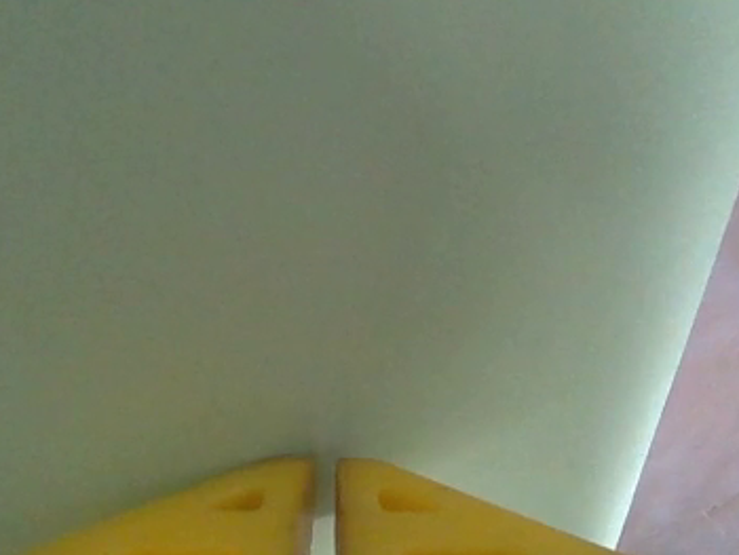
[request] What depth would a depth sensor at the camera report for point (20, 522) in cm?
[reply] about 7.7 centimetres
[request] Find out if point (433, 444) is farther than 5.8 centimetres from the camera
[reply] yes
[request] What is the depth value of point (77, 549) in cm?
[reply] about 7.0 centimetres
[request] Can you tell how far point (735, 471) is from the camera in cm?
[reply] about 15.5 centimetres
